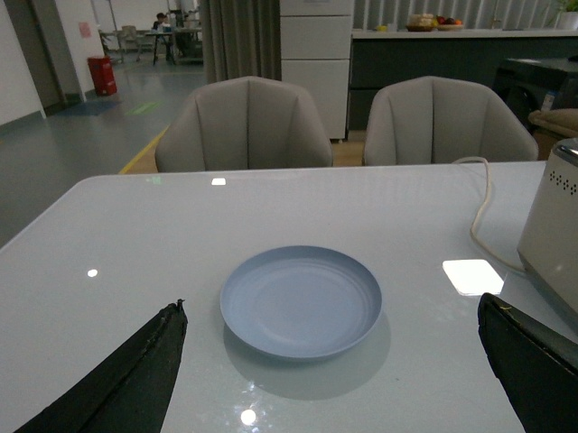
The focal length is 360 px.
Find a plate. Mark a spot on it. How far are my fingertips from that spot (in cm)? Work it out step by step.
Where the fingertips would meet: at (321, 297), depth ≈ 10.2 cm
Plate: at (301, 299), depth ≈ 47.0 cm
Forward = object depth - fingertip depth = 47.0 - 10.2 = 36.8 cm
Right of the fingertips ≈ 0.6 cm
Down from the fingertips ≈ 8.1 cm
Distance = sqrt(forward^2 + right^2 + down^2) = sqrt(36.8^2 + 0.6^2 + 8.1^2) = 37.7 cm
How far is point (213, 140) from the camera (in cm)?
102.2
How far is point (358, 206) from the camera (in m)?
0.70
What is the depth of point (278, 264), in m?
0.52
